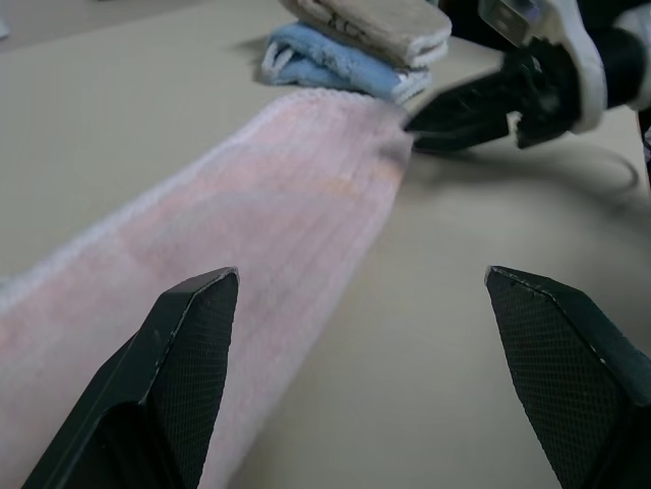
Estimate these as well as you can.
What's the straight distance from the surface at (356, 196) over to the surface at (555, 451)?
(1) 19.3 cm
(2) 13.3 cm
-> (1)
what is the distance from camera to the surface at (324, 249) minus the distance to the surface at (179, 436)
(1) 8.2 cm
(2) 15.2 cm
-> (2)
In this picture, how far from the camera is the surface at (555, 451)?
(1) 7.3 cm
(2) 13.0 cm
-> (1)
